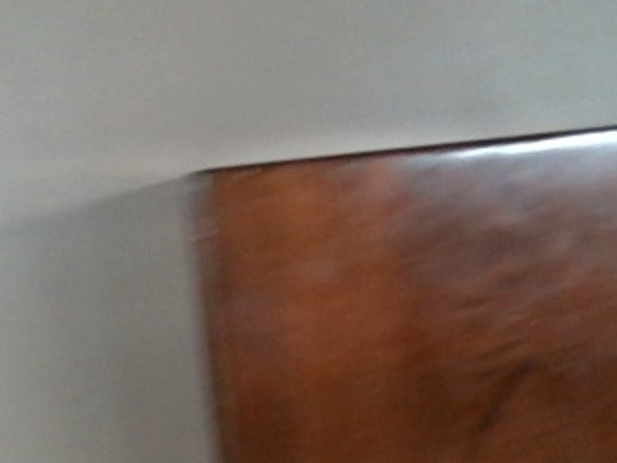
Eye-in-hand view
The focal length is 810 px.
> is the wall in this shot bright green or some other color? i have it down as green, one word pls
Gray
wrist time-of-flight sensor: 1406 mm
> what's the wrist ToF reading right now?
1406 mm
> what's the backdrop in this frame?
It's a plain, pale wall-like surface with nothing on it.
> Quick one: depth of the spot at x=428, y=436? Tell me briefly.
It's 16.3 in away.
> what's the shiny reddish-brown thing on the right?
It looks like part of a polished wooden panel or piece of furniture, though it's too blurry to say which.
